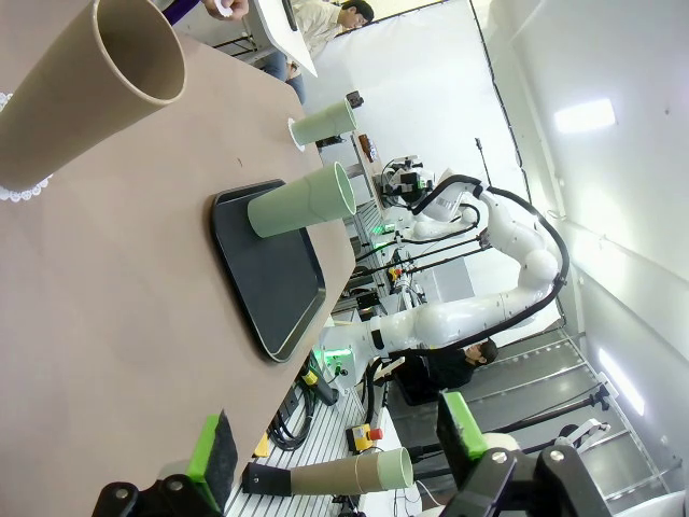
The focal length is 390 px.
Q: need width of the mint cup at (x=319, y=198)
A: 0.067 meters
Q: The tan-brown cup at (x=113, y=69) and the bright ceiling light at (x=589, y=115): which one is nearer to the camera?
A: the tan-brown cup
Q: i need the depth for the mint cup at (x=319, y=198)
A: 0.546 meters
